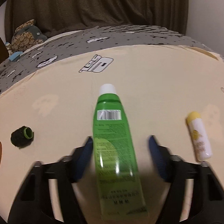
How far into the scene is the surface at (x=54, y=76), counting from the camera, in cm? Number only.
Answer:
22.7
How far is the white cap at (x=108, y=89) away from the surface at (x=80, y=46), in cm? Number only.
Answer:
33.2
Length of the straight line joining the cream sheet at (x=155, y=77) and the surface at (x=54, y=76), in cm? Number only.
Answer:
23.2
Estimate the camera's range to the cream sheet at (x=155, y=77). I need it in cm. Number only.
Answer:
18.1
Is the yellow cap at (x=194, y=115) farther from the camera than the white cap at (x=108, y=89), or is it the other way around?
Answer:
white cap
